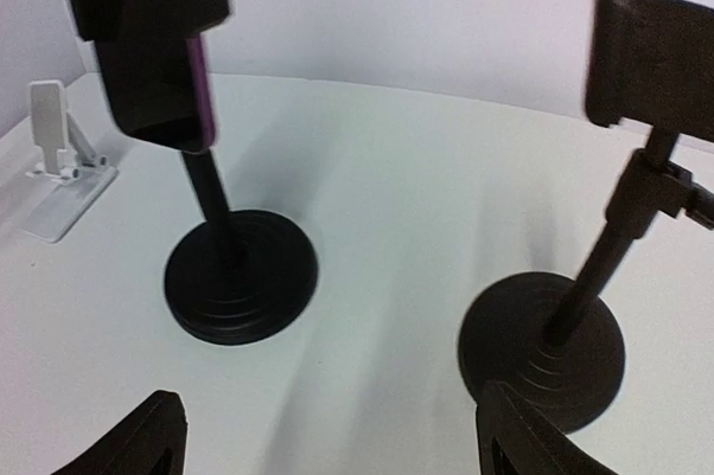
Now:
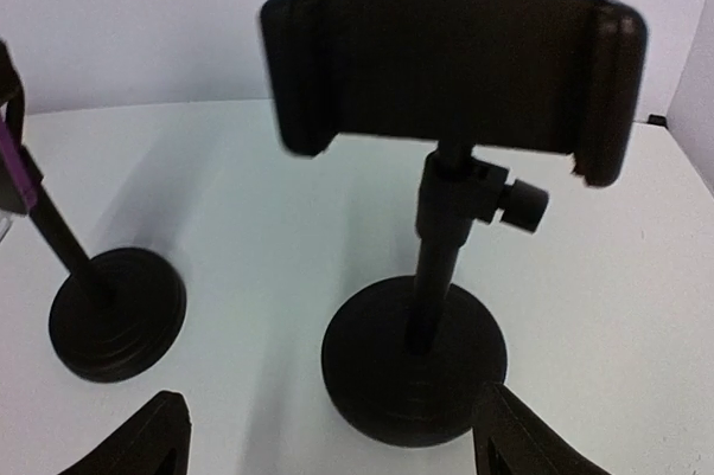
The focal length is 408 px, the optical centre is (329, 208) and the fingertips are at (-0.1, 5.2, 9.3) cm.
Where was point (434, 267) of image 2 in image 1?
[603, 257]
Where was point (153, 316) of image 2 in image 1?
[281, 284]
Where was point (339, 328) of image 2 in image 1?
[480, 312]
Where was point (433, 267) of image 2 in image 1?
[602, 257]
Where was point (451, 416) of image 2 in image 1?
[577, 409]
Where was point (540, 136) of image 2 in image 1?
out of view
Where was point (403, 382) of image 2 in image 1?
[538, 368]
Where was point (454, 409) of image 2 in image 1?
[580, 403]
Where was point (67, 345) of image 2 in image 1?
[182, 300]
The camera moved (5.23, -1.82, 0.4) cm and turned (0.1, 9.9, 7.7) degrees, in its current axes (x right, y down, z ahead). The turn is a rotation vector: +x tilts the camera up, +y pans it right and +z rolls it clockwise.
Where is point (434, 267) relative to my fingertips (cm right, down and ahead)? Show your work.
Same point in image 1: (603, 257)
Lens distortion: too large to triangulate
Depth by eye ~ 15.9 cm
Right of the camera = (x - centre x) * depth / focal length = (434 - 329) * 15.9 / 408 = 4.1 cm
Down from the camera = (y - centre y) * depth / focal length = (267 - 208) * 15.9 / 408 = 2.3 cm
From the fingertips = (right, down, depth) - fingertips = (4.1, 2.3, 15.9) - (-0.1, 5.2, 9.3) = (4.2, -2.9, 6.6) cm
Would closing now pinch that exact spot? no
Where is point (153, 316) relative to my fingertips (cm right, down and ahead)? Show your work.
Same point in image 1: (281, 284)
Lens distortion: too large to triangulate
Depth by eye ~ 25.0 cm
Right of the camera ~ -11.8 cm
Down from the camera ~ 7.3 cm
From the fingertips = (right, down, depth) - fingertips = (-11.8, 7.3, 25.0) - (-0.1, 5.2, 9.3) = (-11.7, 2.1, 15.7) cm
Would closing now pinch that exact spot? no
